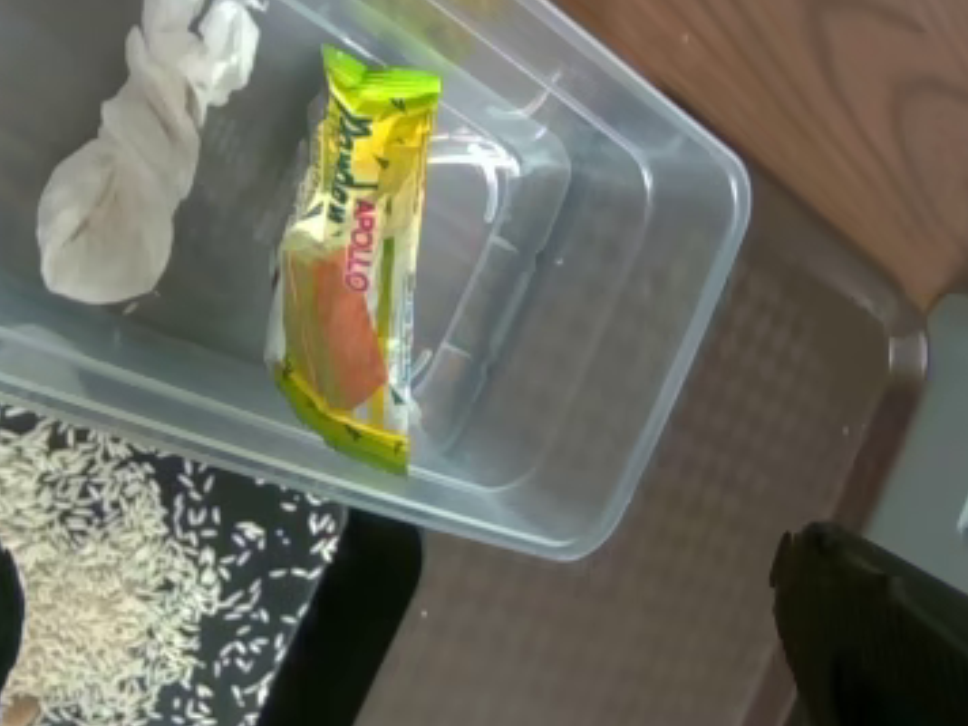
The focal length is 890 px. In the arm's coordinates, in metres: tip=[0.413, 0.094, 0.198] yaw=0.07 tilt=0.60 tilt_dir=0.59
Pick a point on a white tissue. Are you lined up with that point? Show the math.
White tissue: pixel (115, 194)
Spot straight below the gripper: (62, 287)
Error right in the picture ≈ 0.015 m
Error up in the picture ≈ 0.025 m
Picture right, in the arm's axes = (cos(yaw), sin(yaw)) = (cos(0.07), sin(0.07)) = (0.998, 0.070)
Picture up, in the arm's axes = (-sin(yaw), cos(yaw)) = (-0.070, 0.998)
Move = error right × picture right + error up × picture up = 0.015 × (0.998, 0.070) + 0.025 × (-0.070, 0.998) = (0.013, 0.026) m
Target = tip + move = (0.413, 0.094) + (0.013, 0.026) = (0.426, 0.120) m
Distance to move = √(0.013² + 0.026²) = 0.029 m
Lined up (within 0.02 m)? 0.029 ≥ 0.02, so no
